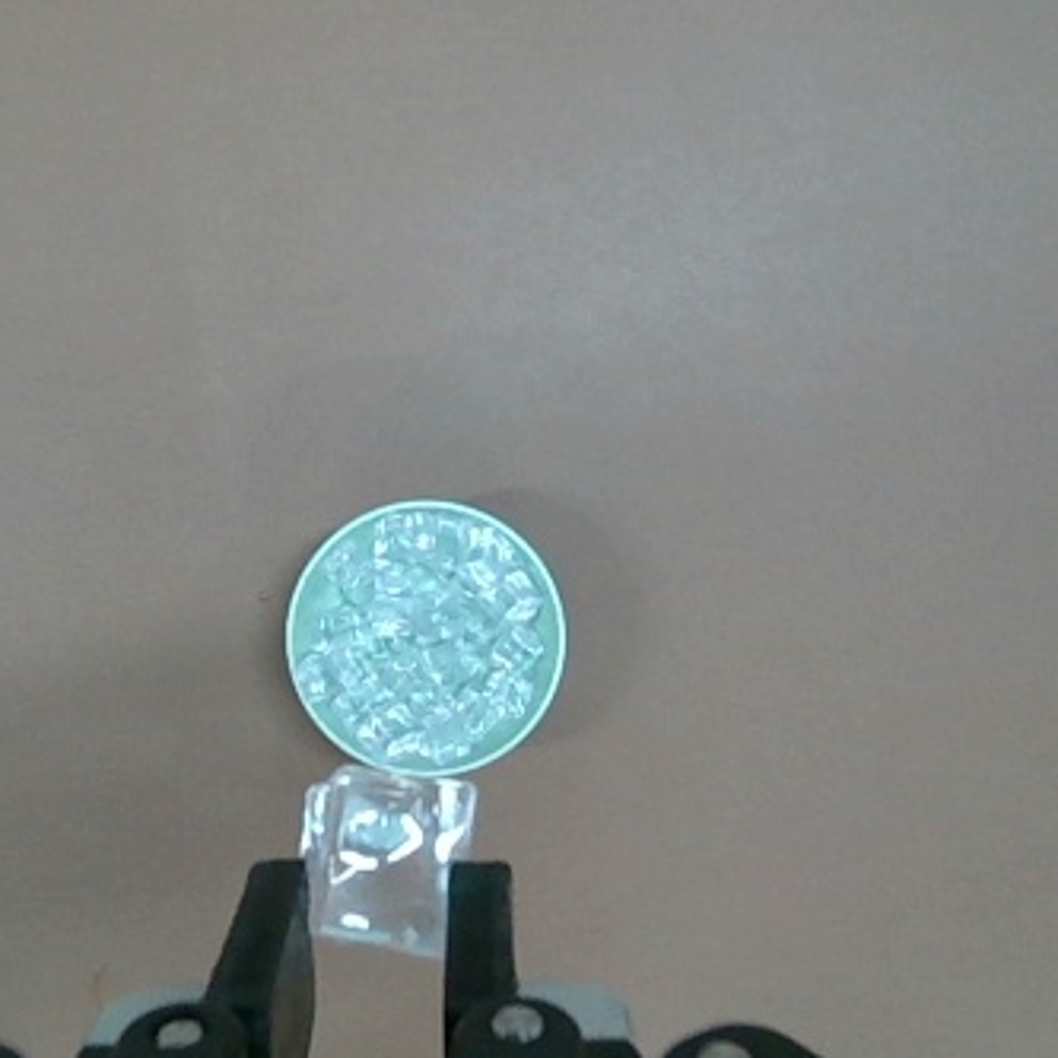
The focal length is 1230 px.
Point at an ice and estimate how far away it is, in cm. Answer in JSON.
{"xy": [382, 834], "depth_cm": 17.4}
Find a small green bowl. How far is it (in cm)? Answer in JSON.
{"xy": [319, 595], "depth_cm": 60.0}
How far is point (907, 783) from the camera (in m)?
0.644
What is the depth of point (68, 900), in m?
0.655
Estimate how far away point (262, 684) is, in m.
0.646
